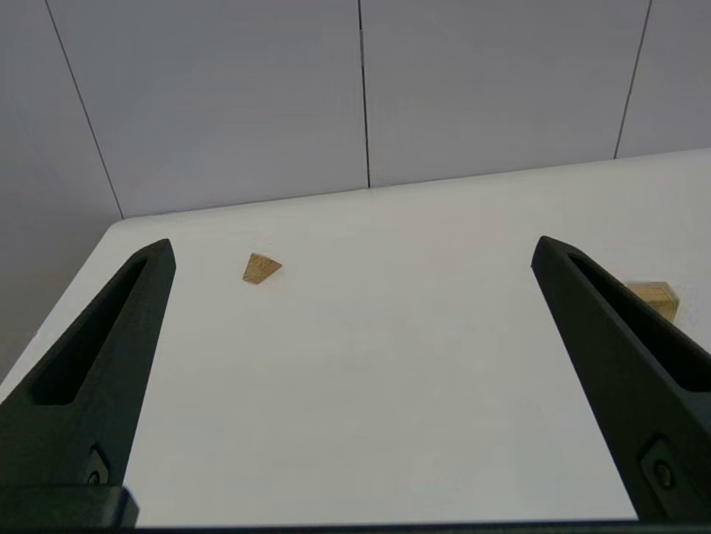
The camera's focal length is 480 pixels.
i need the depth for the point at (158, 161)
70.1 centimetres or so.
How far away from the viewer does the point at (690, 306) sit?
About 47.2 centimetres from the camera.
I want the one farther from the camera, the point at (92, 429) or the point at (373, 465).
The point at (373, 465) is more distant.
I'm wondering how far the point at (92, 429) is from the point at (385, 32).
Roughly 67.2 centimetres.
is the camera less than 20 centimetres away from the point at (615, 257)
nope
